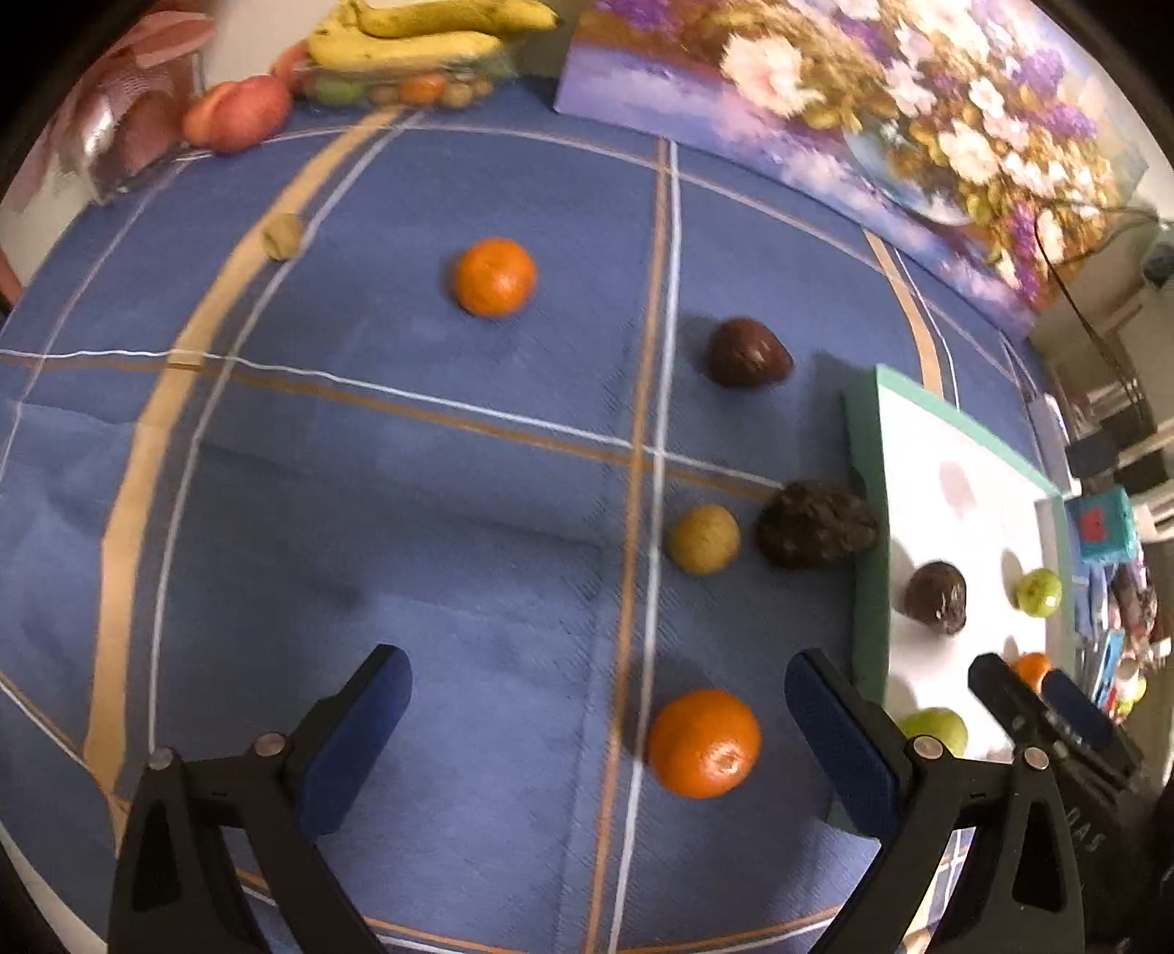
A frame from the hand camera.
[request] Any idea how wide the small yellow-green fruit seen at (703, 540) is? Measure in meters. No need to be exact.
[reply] 0.03
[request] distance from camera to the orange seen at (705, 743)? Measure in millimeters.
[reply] 125
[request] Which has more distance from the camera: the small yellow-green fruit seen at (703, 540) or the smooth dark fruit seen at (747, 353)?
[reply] smooth dark fruit
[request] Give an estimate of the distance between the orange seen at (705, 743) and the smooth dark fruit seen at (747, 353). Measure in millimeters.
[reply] 155
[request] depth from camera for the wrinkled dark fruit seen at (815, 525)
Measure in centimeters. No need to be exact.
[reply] 16
